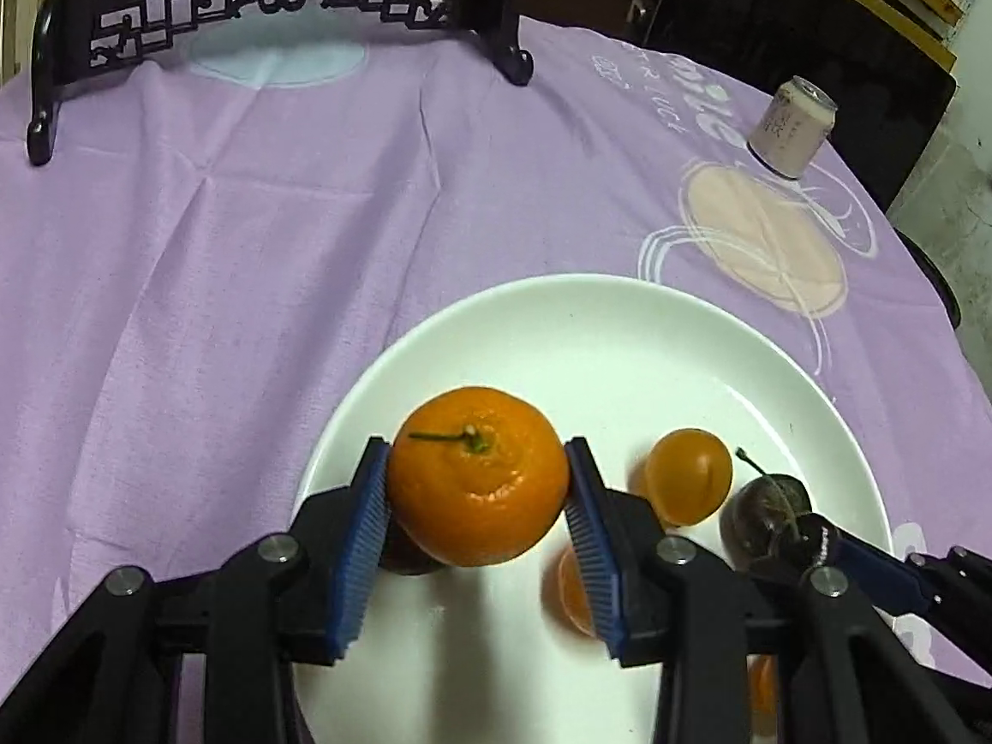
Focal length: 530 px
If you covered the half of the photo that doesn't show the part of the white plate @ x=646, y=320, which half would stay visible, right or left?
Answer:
right
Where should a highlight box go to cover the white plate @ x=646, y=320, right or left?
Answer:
right
